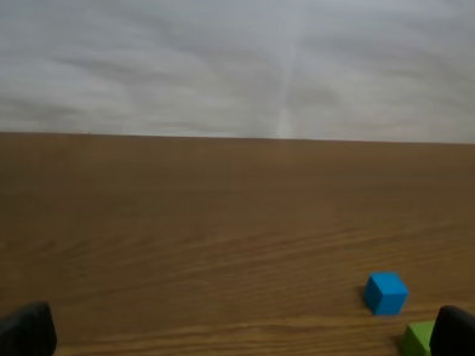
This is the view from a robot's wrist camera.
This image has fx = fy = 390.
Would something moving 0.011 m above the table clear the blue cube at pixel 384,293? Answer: No
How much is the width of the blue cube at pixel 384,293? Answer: 0.038 m
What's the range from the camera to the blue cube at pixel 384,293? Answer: 0.344 m
